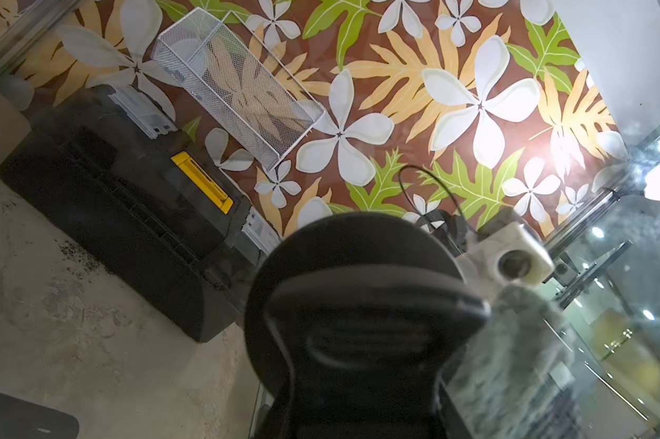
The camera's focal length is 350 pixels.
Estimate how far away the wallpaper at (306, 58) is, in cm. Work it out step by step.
True size ≈ 115.0 cm
Endpoints: (27, 57), (582, 60)
Size in pixels = √((582 - 27)² + (60 - 57)²) = 555 px
Distance from the camera = focal length × true size / size in pixels = 350 × 115.0 / 555 = 72.5 cm
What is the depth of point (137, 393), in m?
0.47
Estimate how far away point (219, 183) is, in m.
0.66
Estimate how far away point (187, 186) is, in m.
0.56
